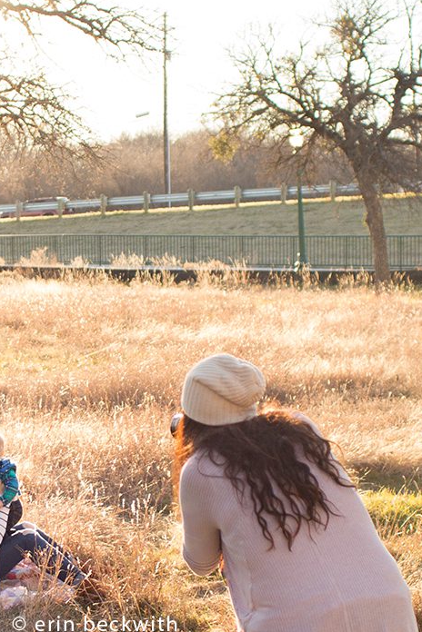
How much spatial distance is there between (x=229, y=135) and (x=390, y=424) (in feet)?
57.7

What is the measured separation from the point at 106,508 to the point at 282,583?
405 cm

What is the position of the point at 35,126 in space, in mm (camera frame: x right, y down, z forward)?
(-2270, -2459, 14401)

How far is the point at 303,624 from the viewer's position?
2.80 m

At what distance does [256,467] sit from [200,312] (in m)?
14.6

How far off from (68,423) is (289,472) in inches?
242

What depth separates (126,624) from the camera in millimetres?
5276

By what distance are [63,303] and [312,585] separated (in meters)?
16.1

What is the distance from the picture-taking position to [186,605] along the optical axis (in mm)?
5549

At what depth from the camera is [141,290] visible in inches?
829

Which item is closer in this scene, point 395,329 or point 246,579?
point 246,579

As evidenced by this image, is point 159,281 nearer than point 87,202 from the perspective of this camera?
Yes

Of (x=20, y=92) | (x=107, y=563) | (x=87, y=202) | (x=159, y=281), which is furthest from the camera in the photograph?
(x=87, y=202)

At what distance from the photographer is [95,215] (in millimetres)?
49725

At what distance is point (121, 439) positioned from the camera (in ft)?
27.1

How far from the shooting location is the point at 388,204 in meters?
42.7

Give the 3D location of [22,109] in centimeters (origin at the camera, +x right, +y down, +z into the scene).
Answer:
(-241, -265, 1421)

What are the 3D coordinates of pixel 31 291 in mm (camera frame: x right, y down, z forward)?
(-3554, -478, 21947)

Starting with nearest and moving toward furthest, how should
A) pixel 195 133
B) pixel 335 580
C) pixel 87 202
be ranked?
pixel 335 580, pixel 87 202, pixel 195 133

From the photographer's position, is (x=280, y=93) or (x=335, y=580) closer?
(x=335, y=580)

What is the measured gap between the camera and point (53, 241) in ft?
140

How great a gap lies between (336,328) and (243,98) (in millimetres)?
11970

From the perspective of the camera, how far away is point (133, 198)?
50.8 meters
